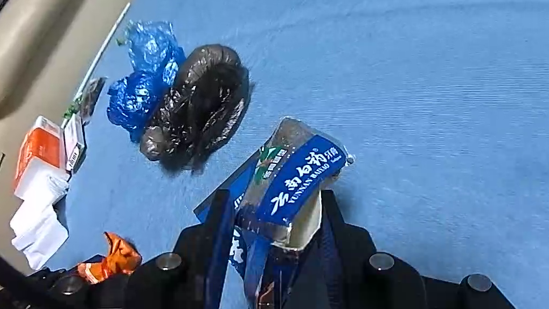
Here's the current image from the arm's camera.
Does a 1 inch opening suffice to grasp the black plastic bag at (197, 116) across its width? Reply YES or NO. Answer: NO
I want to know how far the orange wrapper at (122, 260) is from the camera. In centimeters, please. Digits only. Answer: 24.4
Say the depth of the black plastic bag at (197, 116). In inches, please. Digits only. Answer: 10.2
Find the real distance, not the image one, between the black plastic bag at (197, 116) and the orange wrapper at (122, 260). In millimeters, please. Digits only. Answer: 142
